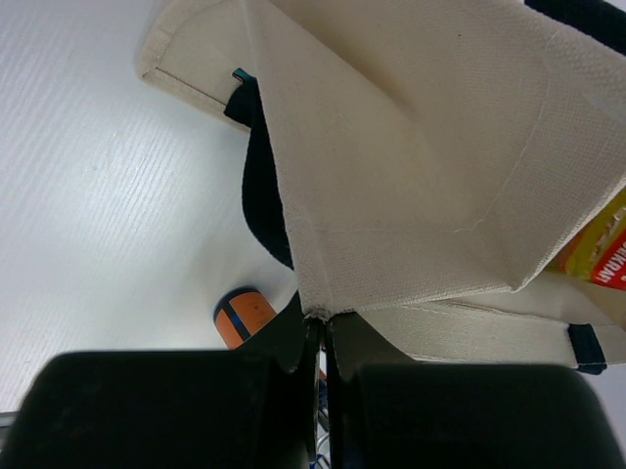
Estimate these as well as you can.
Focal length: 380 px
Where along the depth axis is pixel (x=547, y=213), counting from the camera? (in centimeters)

15.0 cm

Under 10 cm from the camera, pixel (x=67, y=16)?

no

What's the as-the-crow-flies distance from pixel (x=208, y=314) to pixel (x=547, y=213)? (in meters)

0.305 m

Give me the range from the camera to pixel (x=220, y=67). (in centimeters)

24.7 cm

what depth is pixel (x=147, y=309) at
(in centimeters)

32.2 cm

